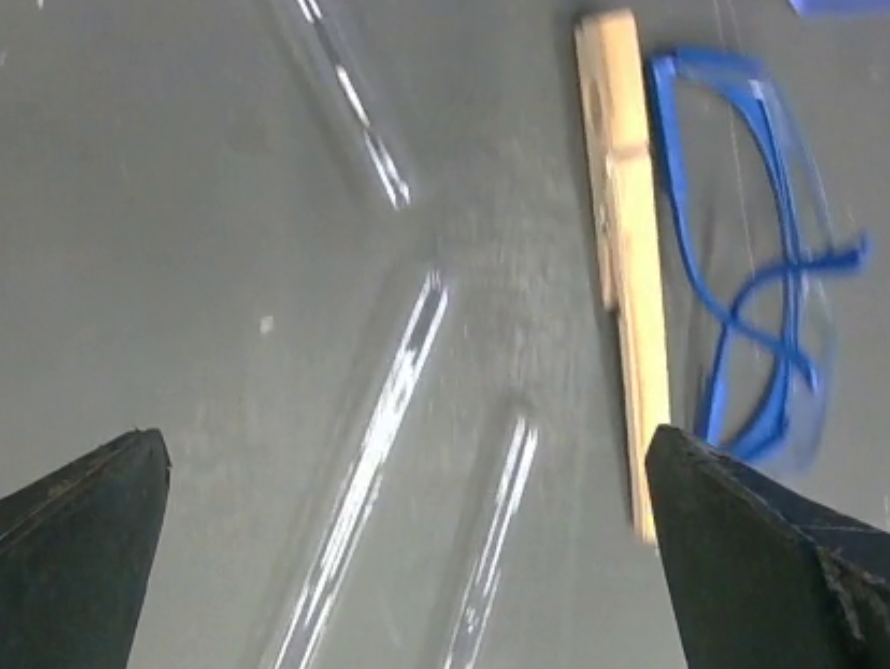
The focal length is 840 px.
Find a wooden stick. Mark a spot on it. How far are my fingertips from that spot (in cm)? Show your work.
Where the fingertips would meet: at (403, 451), depth: about 14.9 cm
Wooden stick: at (609, 41), depth: about 23.9 cm
Forward = object depth - fingertip depth = 23.9 - 14.9 = 9.0 cm
Right of the fingertips: about 5.9 cm
Down from the fingertips: about -10.5 cm
Total distance = sqrt(forward^2 + right^2 + down^2) = sqrt(9.0^2 + 5.9^2 + (-10.5)^2) = 15.0 cm
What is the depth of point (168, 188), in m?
0.238
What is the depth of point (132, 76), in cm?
22.8
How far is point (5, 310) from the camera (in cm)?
23.7
